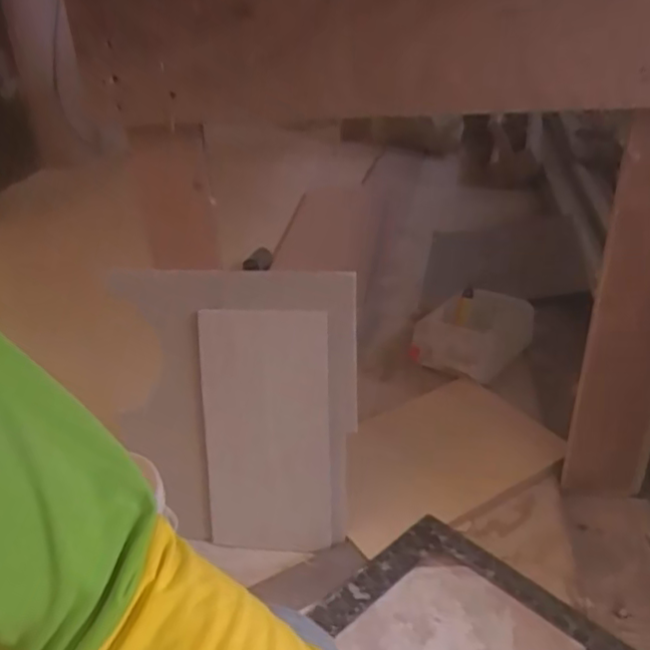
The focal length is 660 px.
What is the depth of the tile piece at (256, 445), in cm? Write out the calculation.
Edge pixels: (265, 311), (270, 550)
True size ≈ 35.5 cm
Size in pixels = sqrt((270 - 265)^2 + (550 - 311)^2) = 239 px
Distance from the camera = focal length * true size / size in pixels = 660 * 35.5 / 239 = 98.0 cm
